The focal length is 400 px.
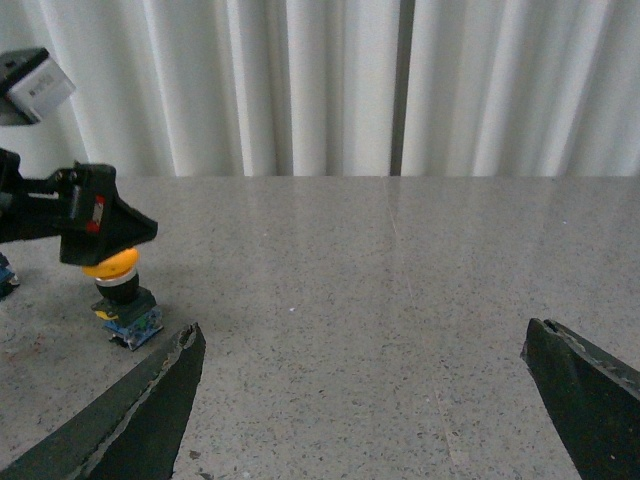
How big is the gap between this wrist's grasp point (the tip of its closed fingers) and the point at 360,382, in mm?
201

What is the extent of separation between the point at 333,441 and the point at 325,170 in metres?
0.502

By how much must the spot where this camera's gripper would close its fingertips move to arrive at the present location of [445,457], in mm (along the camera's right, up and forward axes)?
(67, -104, 135)

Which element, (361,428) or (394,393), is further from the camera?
(394,393)

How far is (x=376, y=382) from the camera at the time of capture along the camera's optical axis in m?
0.285

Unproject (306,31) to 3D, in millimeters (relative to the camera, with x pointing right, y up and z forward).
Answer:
(-20, 305, 565)

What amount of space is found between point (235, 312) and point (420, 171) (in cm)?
43.3

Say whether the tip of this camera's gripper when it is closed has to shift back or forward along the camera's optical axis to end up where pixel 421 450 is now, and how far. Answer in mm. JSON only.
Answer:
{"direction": "forward", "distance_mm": 139}

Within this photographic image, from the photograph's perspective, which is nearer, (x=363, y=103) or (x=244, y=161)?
(x=363, y=103)

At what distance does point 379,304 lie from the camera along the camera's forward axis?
0.362 m

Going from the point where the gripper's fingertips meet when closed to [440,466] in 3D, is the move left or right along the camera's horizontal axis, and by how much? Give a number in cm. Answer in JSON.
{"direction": "right", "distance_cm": 6.2}

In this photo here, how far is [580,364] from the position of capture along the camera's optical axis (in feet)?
0.264

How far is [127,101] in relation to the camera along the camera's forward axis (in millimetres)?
637

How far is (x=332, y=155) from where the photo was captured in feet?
2.225

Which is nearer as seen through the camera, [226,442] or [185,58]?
[226,442]

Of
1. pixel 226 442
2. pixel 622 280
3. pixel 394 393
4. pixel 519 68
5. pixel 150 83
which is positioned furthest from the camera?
pixel 150 83

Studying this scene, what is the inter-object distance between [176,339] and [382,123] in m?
0.592

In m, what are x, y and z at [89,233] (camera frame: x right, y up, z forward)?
(-0.149, 0.007, 0.256)

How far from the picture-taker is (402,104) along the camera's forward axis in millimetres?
630

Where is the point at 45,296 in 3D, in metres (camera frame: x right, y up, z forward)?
(-0.262, -0.050, 0.376)

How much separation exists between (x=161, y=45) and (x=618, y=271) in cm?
64.2

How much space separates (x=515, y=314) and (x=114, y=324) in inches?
13.02

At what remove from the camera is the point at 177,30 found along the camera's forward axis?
22.49 inches

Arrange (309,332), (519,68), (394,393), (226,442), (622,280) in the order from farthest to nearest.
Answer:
(519,68)
(622,280)
(309,332)
(394,393)
(226,442)

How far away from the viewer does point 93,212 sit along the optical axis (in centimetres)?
25.3

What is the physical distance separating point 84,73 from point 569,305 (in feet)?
2.287

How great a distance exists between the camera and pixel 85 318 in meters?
0.349
